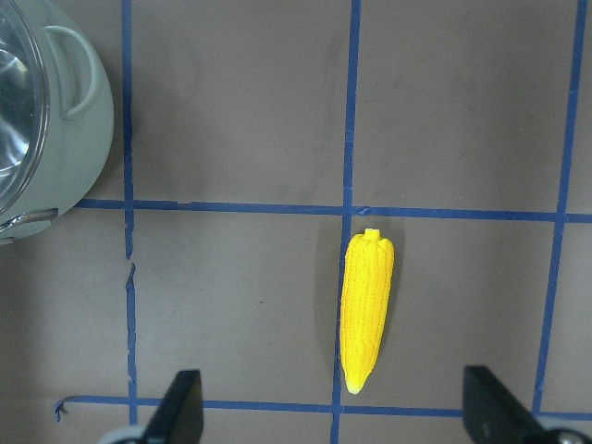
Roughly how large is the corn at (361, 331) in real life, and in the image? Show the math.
Real size ≈ 18.7 cm
Edge pixels: (355, 394), (373, 229)
Size in pixels = √((373 − 355)² + (394 − 229)²) = 166 px
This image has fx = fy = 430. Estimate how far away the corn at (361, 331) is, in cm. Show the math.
Distance from the camera = focal length × real size / size in pixels = 430 × 18.7 / 166 = 48.4 cm
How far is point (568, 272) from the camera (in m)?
0.478
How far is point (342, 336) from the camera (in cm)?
46.4
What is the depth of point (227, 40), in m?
0.448
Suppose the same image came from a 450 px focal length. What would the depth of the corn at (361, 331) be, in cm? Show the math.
Distance from the camera = focal length × real size / size in pixels = 450 × 18.7 / 166 = 50.7 cm
